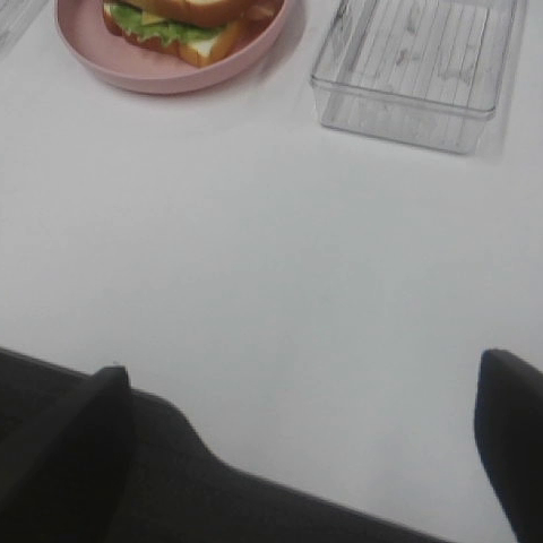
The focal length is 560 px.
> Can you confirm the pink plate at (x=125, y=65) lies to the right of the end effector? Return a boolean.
false
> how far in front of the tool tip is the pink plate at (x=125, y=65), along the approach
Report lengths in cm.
40.7
